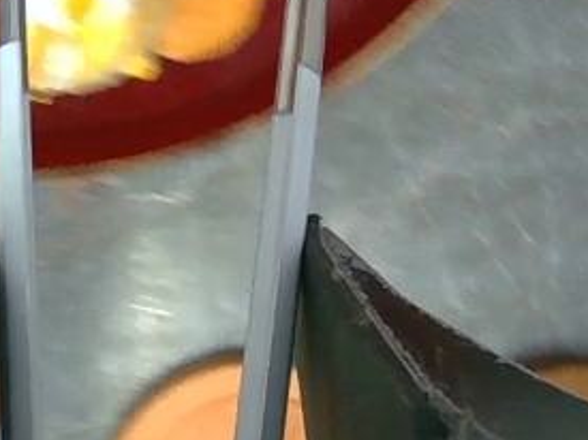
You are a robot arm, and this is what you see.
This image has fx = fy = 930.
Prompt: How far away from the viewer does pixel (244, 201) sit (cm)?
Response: 27.6 centimeters

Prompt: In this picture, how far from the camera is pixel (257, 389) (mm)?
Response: 133 millimeters

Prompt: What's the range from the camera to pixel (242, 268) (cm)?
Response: 28.1 centimeters

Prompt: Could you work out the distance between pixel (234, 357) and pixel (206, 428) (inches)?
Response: 0.9 inches

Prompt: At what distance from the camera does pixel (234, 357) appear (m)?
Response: 0.286 meters

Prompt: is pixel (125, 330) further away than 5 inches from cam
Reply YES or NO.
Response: YES

